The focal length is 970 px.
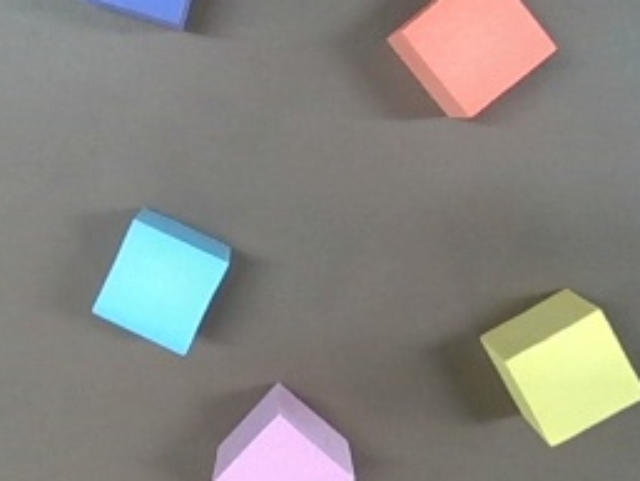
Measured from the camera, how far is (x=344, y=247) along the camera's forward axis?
0.613 meters

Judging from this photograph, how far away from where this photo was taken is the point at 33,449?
0.616 m

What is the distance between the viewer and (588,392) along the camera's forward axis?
22.66 inches

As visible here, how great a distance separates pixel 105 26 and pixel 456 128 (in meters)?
0.224

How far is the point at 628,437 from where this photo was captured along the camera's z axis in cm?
64.7

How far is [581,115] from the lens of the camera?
2.010ft

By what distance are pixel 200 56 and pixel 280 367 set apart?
20.3 centimetres

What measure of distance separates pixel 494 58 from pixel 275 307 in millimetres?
202

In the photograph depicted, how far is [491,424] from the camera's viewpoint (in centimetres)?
63.9

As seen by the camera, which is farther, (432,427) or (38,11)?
(432,427)

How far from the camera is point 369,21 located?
1.945ft

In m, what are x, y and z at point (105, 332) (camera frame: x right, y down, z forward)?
(-0.138, 0.059, 0.609)

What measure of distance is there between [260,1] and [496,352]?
0.835 ft

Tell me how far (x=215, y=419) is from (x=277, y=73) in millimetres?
224

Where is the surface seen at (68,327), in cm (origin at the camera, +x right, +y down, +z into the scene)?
(-16.2, 5.6, 60.6)

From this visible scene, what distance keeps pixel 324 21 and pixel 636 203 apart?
22.5 centimetres

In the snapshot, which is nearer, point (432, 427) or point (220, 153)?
point (220, 153)

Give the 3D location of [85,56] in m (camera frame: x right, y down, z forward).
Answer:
(-0.144, -0.113, 0.582)

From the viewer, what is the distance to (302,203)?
606mm

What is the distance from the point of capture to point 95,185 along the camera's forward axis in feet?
1.948
